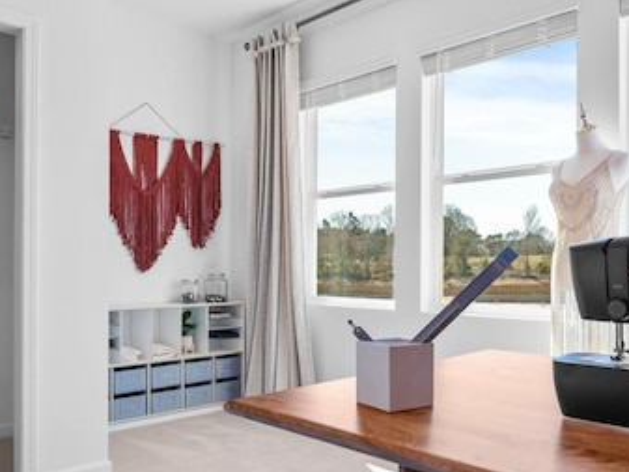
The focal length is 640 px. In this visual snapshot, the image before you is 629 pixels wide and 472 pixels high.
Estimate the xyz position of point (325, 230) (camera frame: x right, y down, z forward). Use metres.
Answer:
(0.09, -0.03, 4.61)

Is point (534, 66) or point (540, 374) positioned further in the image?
point (534, 66)

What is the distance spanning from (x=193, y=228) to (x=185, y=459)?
1.85 metres

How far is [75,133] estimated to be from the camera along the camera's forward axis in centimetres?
312

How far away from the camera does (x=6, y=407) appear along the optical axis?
390 cm

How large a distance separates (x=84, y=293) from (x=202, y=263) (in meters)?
1.73

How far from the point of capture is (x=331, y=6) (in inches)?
167

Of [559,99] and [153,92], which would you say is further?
[153,92]

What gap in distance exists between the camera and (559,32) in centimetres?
314

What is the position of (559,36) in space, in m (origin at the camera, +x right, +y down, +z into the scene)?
(1.20, -0.98, 3.14)

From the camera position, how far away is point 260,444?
3.62 m

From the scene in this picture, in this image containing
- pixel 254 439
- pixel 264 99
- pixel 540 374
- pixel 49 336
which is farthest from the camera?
pixel 264 99

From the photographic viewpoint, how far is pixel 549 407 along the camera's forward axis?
1.10m

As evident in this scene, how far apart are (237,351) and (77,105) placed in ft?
7.10

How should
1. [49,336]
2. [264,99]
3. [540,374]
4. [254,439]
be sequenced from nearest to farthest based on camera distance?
[540,374] → [49,336] → [254,439] → [264,99]

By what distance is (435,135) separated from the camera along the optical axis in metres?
3.81

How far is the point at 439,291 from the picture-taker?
3.76m

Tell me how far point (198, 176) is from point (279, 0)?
1353 mm

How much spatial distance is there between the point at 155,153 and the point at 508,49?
2.48m

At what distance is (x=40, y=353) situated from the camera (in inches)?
116

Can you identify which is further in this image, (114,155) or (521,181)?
(114,155)

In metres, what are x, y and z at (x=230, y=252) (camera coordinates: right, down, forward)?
(-0.64, 0.14, 4.95)

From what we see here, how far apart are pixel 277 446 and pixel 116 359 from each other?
1.21 m
